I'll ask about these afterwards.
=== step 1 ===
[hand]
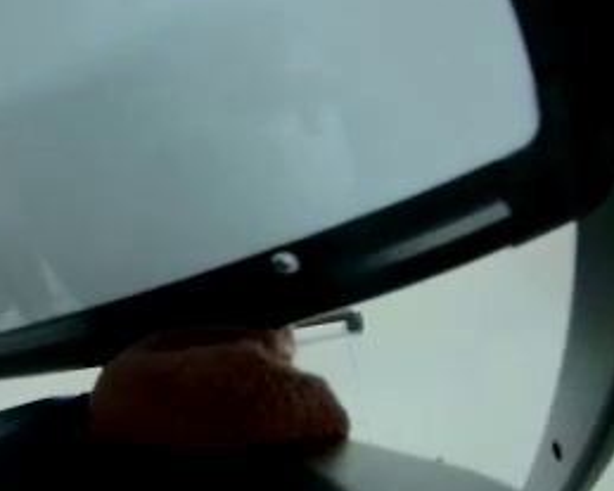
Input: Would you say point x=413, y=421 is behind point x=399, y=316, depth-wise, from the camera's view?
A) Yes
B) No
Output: B) No
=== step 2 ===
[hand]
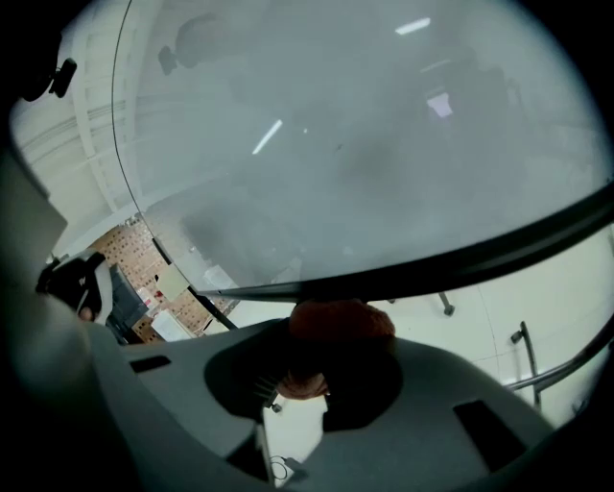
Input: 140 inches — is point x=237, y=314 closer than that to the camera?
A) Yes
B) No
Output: A) Yes
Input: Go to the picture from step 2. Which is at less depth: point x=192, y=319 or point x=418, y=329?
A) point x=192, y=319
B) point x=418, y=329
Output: B) point x=418, y=329
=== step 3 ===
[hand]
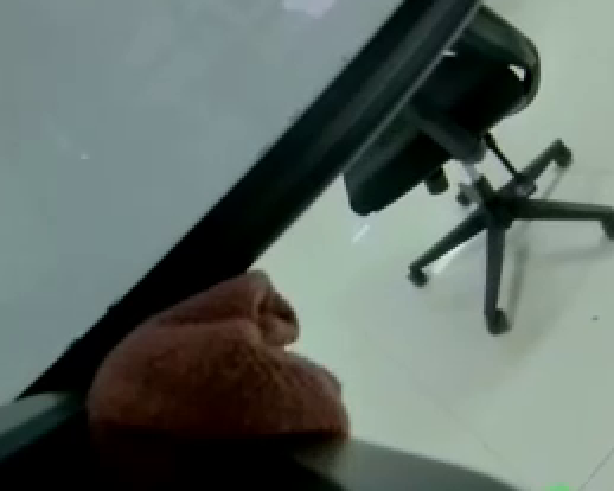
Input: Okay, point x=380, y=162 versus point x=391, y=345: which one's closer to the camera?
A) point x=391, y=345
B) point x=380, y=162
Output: B) point x=380, y=162
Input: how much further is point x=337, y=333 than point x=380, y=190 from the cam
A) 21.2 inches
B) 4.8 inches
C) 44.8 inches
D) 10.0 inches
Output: A) 21.2 inches
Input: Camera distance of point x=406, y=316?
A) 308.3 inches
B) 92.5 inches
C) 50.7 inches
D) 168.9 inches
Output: C) 50.7 inches
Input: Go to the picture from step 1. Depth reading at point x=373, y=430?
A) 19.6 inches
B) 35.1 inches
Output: B) 35.1 inches
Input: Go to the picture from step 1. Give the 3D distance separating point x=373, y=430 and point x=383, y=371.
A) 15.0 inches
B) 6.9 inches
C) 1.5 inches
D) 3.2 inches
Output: B) 6.9 inches
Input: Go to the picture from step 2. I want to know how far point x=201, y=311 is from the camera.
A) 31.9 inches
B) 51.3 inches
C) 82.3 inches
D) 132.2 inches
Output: C) 82.3 inches
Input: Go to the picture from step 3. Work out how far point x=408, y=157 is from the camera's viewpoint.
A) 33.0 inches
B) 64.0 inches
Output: A) 33.0 inches
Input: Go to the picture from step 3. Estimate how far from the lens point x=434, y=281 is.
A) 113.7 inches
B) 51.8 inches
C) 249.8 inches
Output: B) 51.8 inches
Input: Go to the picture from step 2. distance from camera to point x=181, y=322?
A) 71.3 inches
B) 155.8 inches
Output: A) 71.3 inches
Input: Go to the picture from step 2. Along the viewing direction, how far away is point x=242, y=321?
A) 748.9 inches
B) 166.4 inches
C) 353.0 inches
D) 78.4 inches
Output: D) 78.4 inches
